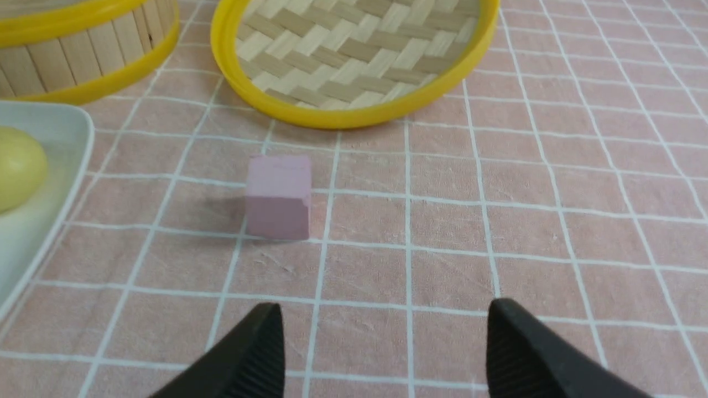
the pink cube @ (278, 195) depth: 26.0 cm.
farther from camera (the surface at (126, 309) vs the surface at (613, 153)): The surface at (613, 153).
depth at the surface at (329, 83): 37.7 cm.
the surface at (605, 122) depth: 38.1 cm.
